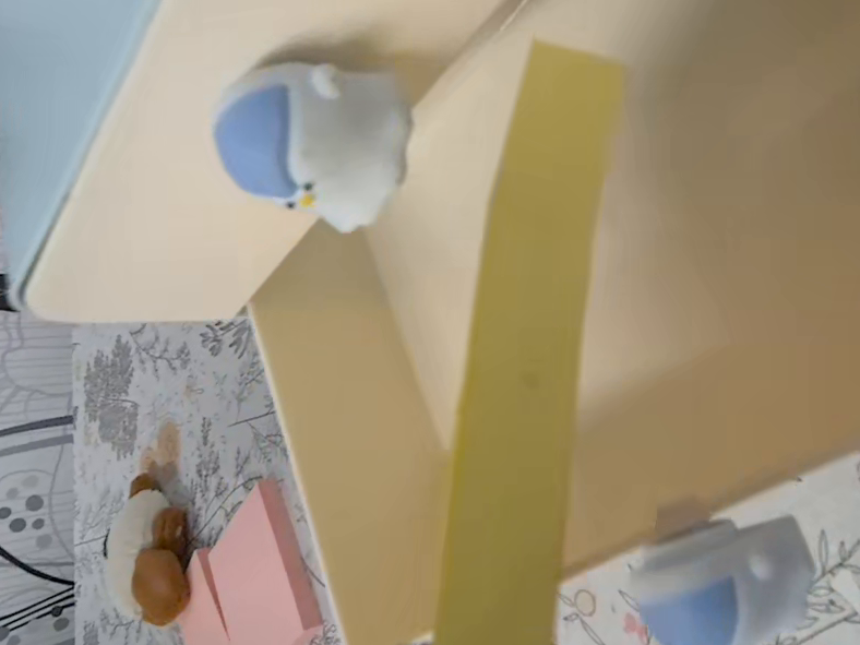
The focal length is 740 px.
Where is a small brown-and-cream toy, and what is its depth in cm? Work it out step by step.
Location: (151, 532)
Endpoints: (105, 548), (190, 550)
Span in the image = sqrt((190 - 105)^2 + (550 - 548)^2) = 85 px
Real span: about 5.7 cm
Distance from the camera = focal length * real span / span in the image = 740 * 5.7 / 85 = 49.6 cm
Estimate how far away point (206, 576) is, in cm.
43.5
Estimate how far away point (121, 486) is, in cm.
56.7
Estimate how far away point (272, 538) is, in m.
0.381
